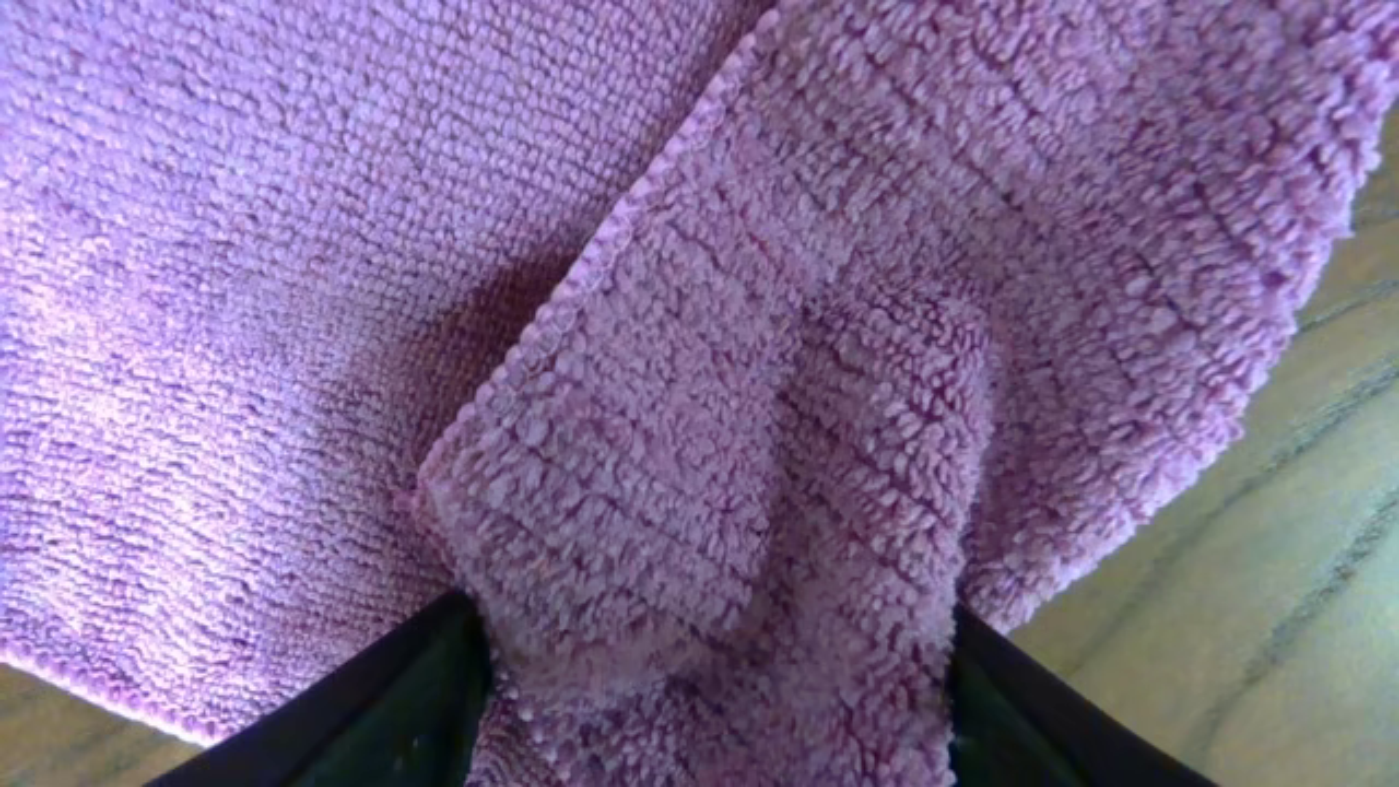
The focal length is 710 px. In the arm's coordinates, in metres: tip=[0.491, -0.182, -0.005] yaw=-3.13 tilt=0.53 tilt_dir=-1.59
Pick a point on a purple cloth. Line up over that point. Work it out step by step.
Purple cloth: at (906, 239)
Where the gripper would land: (691, 650)
Error right in the image: about 0.025 m
Error up in the image: about 0.052 m
Image right, in the arm's axes = (cos(yaw), sin(yaw)) = (cos(-3.13), sin(-3.13)) = (-1.000, -0.012)
Image up, in the arm's axes = (-sin(yaw), cos(yaw)) = (0.012, -1.000)
Move = error right * image right + error up * image up = 0.025 * (-1.000, -0.012) + 0.052 * (0.012, -1.000) = (-0.024, -0.052) m
Target = tip + move = (0.491, -0.182) + (-0.024, -0.052) = (0.467, -0.234) m
Length of the move = sqrt((-0.024)^2 + (-0.052)^2) = 0.057 m
Lined up before moving (within 0.02 m)? 0.057 >= 0.02, so no
